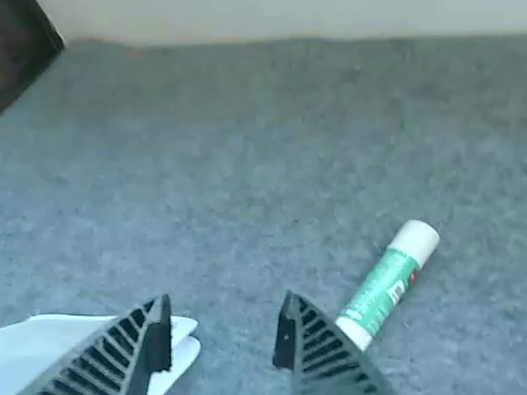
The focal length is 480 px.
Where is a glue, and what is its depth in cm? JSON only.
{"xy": [384, 283], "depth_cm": 25.8}
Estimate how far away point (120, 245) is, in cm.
37.4
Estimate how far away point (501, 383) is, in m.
0.222
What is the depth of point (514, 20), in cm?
35.7
